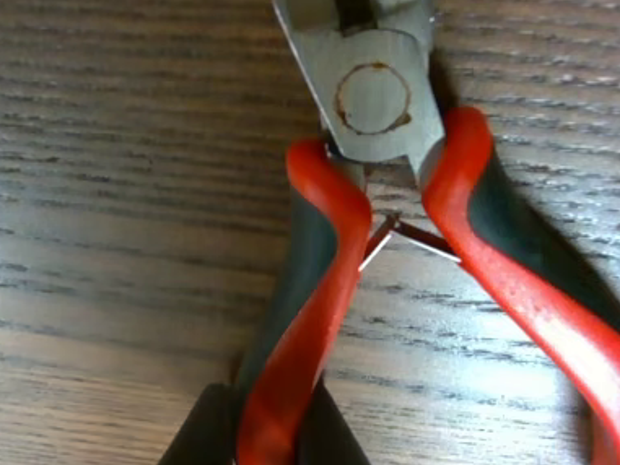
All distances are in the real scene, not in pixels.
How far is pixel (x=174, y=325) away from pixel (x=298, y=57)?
A straight line from pixel (x=174, y=325) to pixel (x=298, y=57) would be 2.0 inches long.
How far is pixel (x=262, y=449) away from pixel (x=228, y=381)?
A straight line from pixel (x=262, y=449) to pixel (x=228, y=381) would be 0.7 inches long.
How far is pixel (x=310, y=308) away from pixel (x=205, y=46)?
A straight line from pixel (x=310, y=308) to pixel (x=205, y=46) would be 1.5 inches long.
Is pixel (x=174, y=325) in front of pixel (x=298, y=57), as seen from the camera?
no
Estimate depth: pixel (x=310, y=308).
The scene depth at pixel (x=310, y=308) is 2.9 inches.
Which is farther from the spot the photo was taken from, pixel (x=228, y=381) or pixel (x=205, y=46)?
Of pixel (x=228, y=381) and pixel (x=205, y=46), the more remote from the camera is pixel (x=228, y=381).
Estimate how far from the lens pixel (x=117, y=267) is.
Along the camera's viewing axis, pixel (x=117, y=267) is 3.3 inches out.
